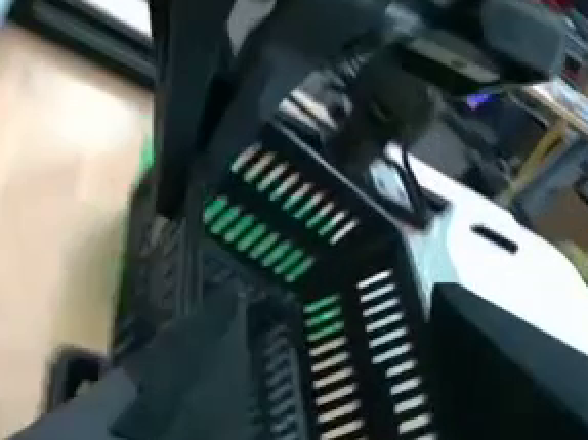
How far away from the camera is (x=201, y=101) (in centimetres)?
17.3

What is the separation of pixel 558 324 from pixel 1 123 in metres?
0.399

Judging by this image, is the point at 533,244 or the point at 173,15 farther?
the point at 533,244

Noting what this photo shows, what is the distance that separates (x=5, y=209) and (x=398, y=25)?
0.288 metres

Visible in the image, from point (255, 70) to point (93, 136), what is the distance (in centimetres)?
34.5

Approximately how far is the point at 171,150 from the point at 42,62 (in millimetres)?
394

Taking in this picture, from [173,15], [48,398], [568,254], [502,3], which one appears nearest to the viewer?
[173,15]

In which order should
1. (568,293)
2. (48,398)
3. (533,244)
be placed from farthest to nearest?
(533,244) → (568,293) → (48,398)

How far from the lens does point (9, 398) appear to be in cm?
30.8

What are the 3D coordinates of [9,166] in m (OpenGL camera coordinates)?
(-0.181, 0.034, -0.414)

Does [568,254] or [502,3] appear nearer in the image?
[502,3]

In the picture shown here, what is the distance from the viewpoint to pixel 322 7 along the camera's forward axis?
17.2cm

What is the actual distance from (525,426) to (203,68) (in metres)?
0.125

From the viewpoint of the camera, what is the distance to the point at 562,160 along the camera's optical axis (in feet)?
10.256

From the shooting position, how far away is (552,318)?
1.494ft

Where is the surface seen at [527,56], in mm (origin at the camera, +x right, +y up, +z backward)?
(67, 47, -190)

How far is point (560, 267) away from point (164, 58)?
0.449m

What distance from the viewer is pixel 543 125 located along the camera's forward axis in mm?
3550

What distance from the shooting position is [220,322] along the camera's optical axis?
0.088 meters

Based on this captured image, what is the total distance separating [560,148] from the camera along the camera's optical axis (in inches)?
123.27

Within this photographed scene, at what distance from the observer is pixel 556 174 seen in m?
3.180

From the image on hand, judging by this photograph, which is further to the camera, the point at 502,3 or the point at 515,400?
the point at 502,3

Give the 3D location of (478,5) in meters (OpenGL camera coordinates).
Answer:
(0.051, 0.060, -0.185)
